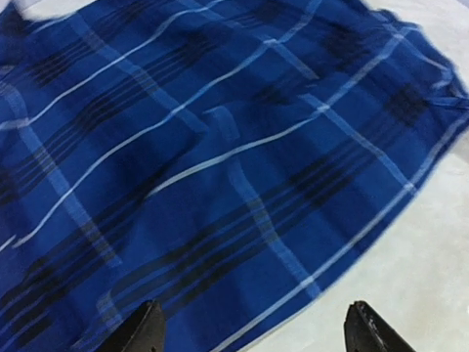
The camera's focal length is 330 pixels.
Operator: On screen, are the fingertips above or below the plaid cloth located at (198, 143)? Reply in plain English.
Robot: The fingertips appear below the plaid cloth located at (198, 143) in the photo.
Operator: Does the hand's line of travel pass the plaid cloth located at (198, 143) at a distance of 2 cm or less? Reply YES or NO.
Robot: NO
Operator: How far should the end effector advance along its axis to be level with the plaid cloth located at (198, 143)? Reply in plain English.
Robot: To be level with the plaid cloth located at (198, 143), the gripper must still advance 12.5 cm.
